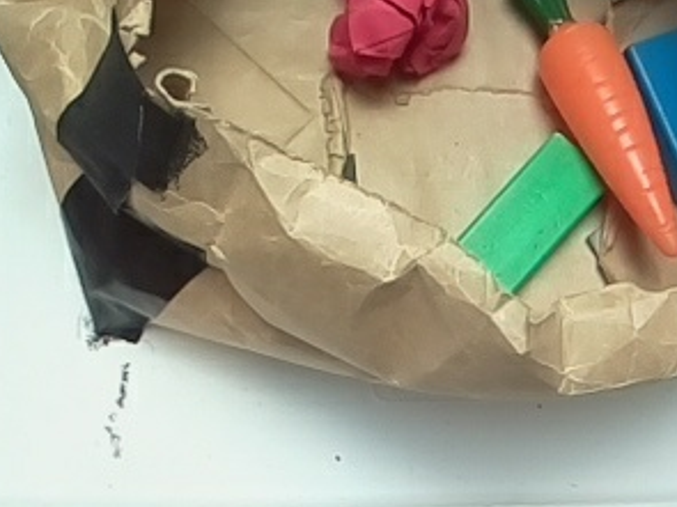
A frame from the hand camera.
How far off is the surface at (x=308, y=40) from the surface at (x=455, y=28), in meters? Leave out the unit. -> 0.055
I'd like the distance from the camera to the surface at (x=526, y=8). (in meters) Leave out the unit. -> 0.295
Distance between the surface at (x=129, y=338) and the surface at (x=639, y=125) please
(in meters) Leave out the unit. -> 0.197
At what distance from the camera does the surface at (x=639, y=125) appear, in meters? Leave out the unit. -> 0.267
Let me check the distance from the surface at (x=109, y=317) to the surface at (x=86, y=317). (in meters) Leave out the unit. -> 0.011
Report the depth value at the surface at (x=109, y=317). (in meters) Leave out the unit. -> 0.278
